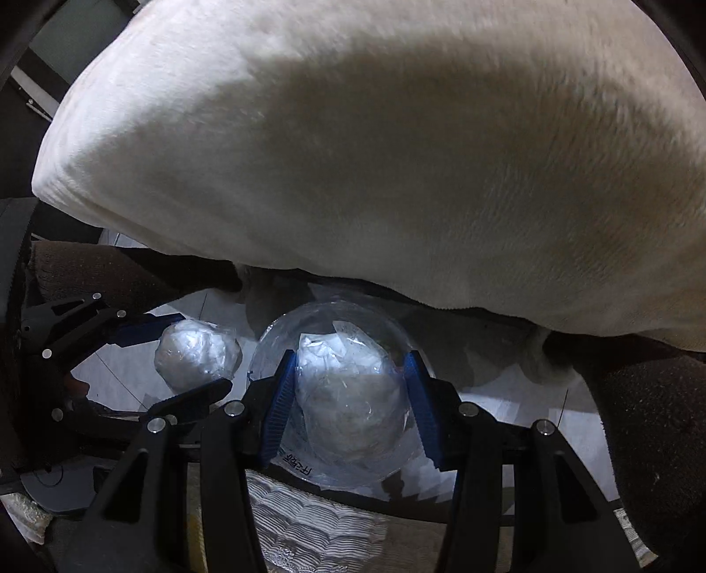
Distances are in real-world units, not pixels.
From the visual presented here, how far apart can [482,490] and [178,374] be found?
0.153 meters

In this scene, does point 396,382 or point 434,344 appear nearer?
point 396,382

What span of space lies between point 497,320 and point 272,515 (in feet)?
1.478

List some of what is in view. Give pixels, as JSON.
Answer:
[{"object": "pale quilted cloth", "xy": [309, 529]}]

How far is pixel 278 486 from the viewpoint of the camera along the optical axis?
0.307 m

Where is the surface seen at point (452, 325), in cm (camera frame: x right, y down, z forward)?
(17.3, 5.3, 43.1)

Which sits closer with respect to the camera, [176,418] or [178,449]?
[178,449]

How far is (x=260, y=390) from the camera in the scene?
0.093 metres

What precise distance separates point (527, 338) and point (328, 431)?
305mm

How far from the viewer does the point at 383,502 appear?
0.378 meters

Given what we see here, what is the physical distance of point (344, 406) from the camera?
0.105 meters

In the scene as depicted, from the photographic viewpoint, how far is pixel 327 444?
103 mm

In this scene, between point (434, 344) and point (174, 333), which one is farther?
point (434, 344)

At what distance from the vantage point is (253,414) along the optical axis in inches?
3.11

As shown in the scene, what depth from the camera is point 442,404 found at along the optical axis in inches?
3.31

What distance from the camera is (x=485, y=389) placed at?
39.5 centimetres

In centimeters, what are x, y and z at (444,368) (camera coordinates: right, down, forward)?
(15.9, 12.5, 42.1)
